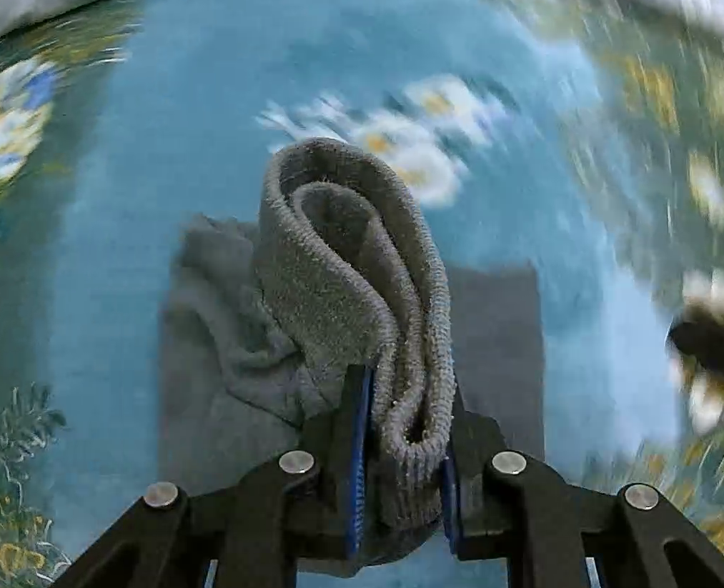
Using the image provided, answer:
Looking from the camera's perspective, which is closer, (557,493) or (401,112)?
(557,493)

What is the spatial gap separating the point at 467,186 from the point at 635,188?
0.615 feet

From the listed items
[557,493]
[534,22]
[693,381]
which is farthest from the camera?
[534,22]

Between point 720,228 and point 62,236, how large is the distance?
67.5 cm

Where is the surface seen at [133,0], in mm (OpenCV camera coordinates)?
(-293, -351, 397)

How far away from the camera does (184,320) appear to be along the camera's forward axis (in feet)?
0.97

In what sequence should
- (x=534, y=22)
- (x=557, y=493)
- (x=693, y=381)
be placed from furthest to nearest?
(x=534, y=22)
(x=693, y=381)
(x=557, y=493)

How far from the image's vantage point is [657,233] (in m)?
0.36

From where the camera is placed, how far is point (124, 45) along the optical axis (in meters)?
0.38

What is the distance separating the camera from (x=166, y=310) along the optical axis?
307 mm

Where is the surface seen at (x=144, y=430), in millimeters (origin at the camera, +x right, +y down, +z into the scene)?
(-168, 107, 298)

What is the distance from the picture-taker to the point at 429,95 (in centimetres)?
39.3

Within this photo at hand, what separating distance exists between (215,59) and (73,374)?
328mm

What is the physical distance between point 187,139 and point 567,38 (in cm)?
44.9

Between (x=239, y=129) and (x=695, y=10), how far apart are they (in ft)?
2.53

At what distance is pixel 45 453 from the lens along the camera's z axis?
0.921 ft

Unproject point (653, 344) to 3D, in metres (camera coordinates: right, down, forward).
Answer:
(0.260, 0.050, 0.331)

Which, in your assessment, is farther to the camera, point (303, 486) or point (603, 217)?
point (603, 217)

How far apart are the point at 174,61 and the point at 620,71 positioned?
1.703 ft

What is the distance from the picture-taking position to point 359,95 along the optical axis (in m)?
0.39

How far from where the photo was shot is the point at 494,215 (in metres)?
0.36

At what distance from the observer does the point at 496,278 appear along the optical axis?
337mm
